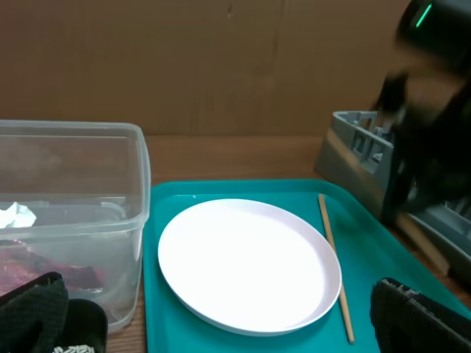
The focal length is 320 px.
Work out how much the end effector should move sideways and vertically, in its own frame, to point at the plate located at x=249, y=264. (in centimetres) right: 3.1 centimeters / down: 15.7 centimeters
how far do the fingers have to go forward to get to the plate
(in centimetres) about 19.0 centimeters
